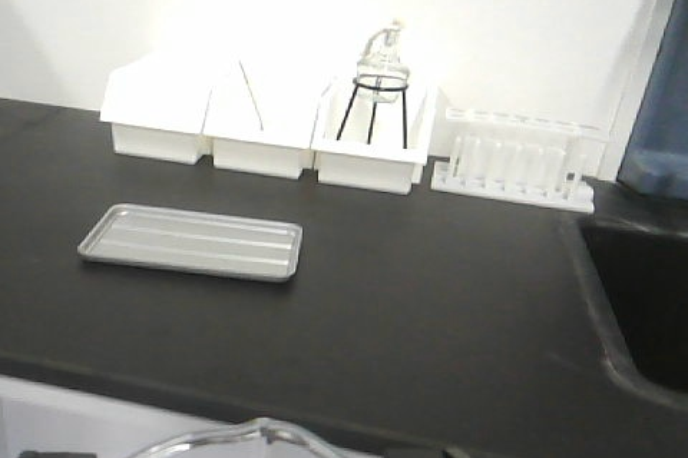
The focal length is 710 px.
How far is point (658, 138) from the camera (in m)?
1.066
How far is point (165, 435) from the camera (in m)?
0.581
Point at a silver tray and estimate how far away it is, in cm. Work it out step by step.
Pixel: (134, 236)
Edges: (91, 230), (296, 253)
Size in pixels = √((296 − 91)² + (253 − 230)²) = 206 px
True size ≈ 23.7 cm
Distance = focal length × true size / size in pixels = 710 × 23.7 / 206 = 81.7 cm
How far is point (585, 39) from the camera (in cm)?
105.6
